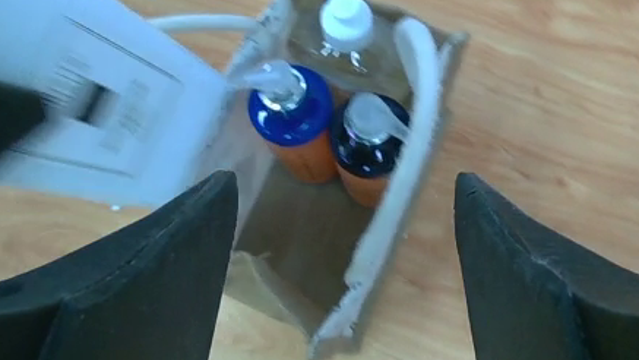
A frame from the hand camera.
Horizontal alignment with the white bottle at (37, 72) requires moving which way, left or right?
left
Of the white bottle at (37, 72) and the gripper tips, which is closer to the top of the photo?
the white bottle at (37, 72)
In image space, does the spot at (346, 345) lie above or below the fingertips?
below
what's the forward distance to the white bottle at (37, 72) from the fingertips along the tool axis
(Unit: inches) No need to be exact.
2 inches
